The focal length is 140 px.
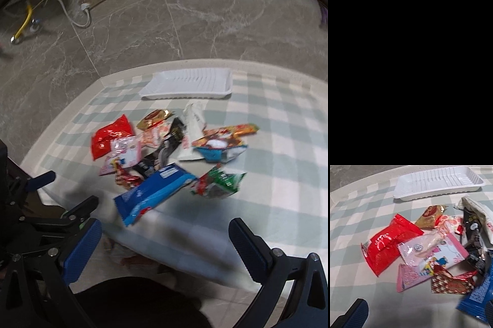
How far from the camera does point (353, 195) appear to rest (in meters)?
0.593

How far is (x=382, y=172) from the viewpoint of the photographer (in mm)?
546

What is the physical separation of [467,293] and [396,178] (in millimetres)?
526

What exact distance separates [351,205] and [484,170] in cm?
55.2

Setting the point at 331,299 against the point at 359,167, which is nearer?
the point at 331,299

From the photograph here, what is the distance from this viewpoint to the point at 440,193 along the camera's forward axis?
39.4 cm

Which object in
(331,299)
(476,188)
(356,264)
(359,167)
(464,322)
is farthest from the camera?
(359,167)

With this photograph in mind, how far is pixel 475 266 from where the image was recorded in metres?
0.195

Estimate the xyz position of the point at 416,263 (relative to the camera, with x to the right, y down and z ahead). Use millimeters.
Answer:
(8, 27, 224)

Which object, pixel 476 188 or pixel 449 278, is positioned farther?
pixel 476 188

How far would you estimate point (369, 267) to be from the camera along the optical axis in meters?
0.278

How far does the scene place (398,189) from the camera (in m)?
0.450

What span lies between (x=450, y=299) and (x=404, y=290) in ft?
0.246

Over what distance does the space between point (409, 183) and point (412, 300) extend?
449 mm

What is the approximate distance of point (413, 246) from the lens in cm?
26.0

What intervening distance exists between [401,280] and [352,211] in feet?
1.211

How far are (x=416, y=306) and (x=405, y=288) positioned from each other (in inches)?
1.38

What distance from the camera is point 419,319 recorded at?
0.608 ft

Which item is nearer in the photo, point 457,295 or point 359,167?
point 457,295

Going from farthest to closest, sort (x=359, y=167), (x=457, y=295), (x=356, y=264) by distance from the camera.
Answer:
(x=359, y=167) > (x=356, y=264) > (x=457, y=295)

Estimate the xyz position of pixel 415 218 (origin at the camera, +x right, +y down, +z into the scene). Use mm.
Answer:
(9, -69, 348)

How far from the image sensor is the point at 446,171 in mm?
496

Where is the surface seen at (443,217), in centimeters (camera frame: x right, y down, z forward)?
(6.8, -6.3, 30.1)
